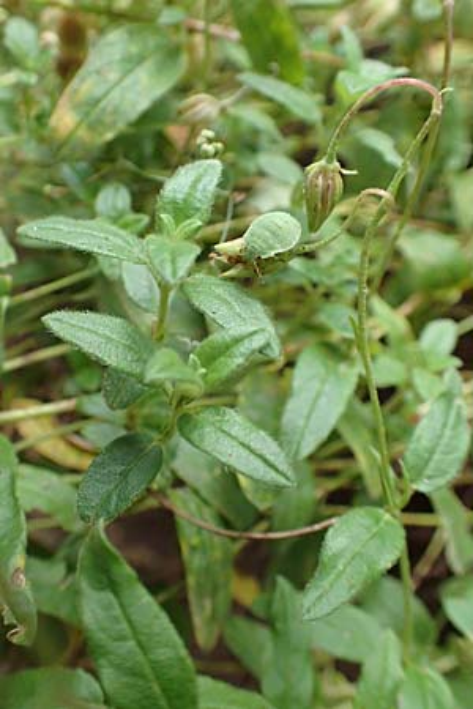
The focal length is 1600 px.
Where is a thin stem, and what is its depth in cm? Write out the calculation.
Pixel: (243, 533)
Edges: (153, 495), (333, 523)
Size in the image = √((333 − 153)² + (523 − 495)²) = 182 px
True size ≈ 2.2 cm
Depth = focal length × true size ÷ size in the image = 1600 × 2.2 ÷ 182 = 19.3 cm
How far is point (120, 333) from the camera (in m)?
0.170
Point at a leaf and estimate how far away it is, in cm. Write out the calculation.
Pixel: (201, 566)
Edges: (189, 490), (213, 646)
Size in the image = √((213 − 189)² + (646 − 490)²) = 158 px
True size ≈ 2.0 cm
Depth = focal length × true size ÷ size in the image = 1600 × 2.0 ÷ 158 = 20.3 cm
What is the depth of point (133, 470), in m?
0.173
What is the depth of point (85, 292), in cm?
22.4
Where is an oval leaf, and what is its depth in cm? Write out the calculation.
Pixel: (115, 85)
Edges: (59, 147), (166, 37)
Size in the image = √((166 − 59)² + (147 − 37)²) = 153 px
True size ≈ 2.1 cm
Depth = focal length × true size ÷ size in the image = 1600 × 2.1 ÷ 153 = 22.0 cm
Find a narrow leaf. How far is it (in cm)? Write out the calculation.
Pixel: (85, 237)
Edges: (22, 226), (142, 249)
Size in the image = √((142 − 22)² + (249 − 226)²) = 122 px
True size ≈ 1.3 cm
Depth = focal length × true size ÷ size in the image = 1600 × 1.3 ÷ 122 = 17.0 cm
